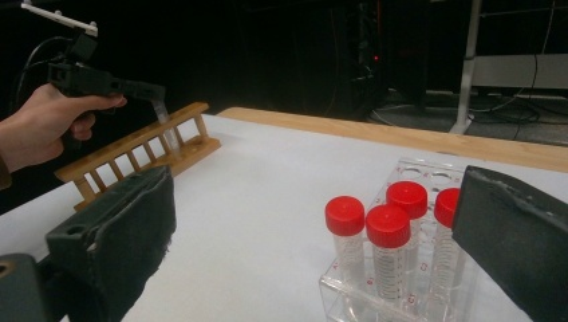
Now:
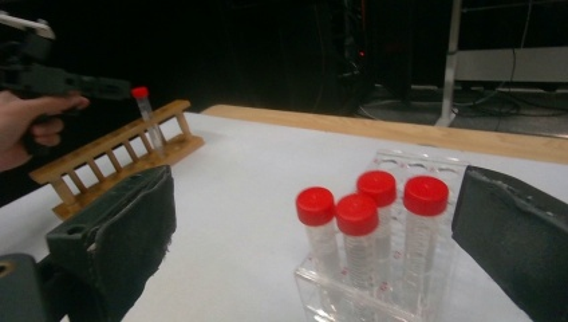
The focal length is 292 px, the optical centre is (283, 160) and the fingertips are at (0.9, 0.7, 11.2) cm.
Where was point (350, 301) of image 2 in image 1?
[375, 311]
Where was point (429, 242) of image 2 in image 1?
[458, 255]
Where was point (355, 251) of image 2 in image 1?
[384, 261]
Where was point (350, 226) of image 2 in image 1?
[381, 237]
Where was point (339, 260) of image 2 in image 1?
[365, 270]
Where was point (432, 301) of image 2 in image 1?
[458, 315]
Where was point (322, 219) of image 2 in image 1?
[351, 229]
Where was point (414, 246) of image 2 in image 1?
[442, 258]
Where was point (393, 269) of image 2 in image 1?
[419, 280]
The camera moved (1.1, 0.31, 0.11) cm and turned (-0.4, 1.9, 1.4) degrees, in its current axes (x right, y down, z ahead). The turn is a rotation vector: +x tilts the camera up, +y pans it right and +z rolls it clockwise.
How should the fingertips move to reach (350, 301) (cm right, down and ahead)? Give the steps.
Match in image 1: (375, 311)
Lens distortion: small
Without the rotation = (375, 311) rotated by (0.4, -1.9, -1.4) degrees = (368, 305)
Parallax in x = 368 - 350 = 18 px
Pixels from centre = 368 - 283 = 85 px
Depth = (focal length * move right - pixels from centre * move ahead) / parallax = (292 * 1.1 - 85 * 0.11) / 18 = (321.2 - 9.35) / 18 = 311.85 / 18 = 17.3 cm
Right of the camera = (x - centre x) * depth / focal length = (350 - 283) * 17.3 / 292 = 4.0 cm
Down from the camera = (y - centre y) * depth / focal length = (301 - 160) * 17.3 / 292 = 8.4 cm
Offset = (right, down, depth) - fingertips = (4.0, 8.4, 17.3) - (0.9, 0.7, 11.2) = (3.1, 7.7, 6.1) cm
Between the fingers? no
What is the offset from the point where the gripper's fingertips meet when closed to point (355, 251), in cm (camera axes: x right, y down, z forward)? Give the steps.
Match in image 1: (384, 261)
Lens distortion: small
Without the rotation = (384, 261) rotated by (0.4, -1.9, -1.4) degrees = (375, 255)
Parallax in x = 375 - 355 = 20 px
Pixels from centre = 375 - 283 = 92 px
Depth = (focal length * move right - pixels from centre * move ahead) / parallax = (292 * 1.1 - 92 * 0.11) / 20 = (321.2 - 10.12) / 20 = 311.08 / 20 = 15.6 cm
Right of the camera = (x - centre x) * depth / focal length = (355 - 283) * 15.6 / 292 = 3.8 cm
Down from the camera = (y - centre y) * depth / focal length = (251 - 160) * 15.6 / 292 = 4.9 cm
Offset = (right, down, depth) - fingertips = (3.8, 4.9, 15.6) - (0.9, 0.7, 11.2) = (2.9, 4.2, 4.4) cm
Between the fingers? no
